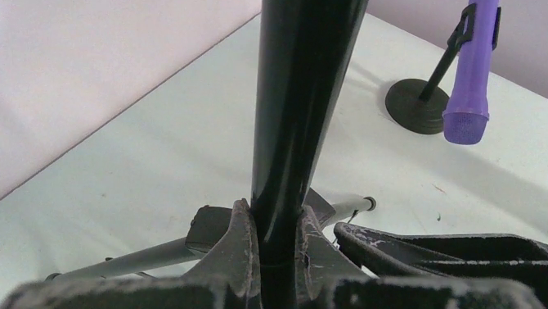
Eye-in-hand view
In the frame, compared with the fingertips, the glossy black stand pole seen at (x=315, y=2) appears higher.
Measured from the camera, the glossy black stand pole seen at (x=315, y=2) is 53 mm away.
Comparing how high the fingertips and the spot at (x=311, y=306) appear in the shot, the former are higher.
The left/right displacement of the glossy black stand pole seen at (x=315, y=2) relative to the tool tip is 6 mm to the right.
